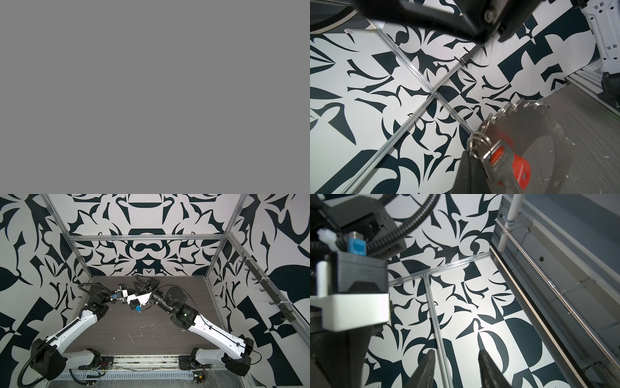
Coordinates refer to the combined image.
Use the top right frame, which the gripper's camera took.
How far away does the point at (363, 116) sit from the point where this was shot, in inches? That's 19.4 in.
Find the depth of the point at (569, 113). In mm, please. 460 mm, roughly.
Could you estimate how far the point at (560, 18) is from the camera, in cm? Roughly 50.3 cm.
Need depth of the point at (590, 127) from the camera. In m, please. Close to 0.374 m.
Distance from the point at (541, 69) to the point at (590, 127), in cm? That's roughly 35.0 cm.
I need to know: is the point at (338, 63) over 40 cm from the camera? yes
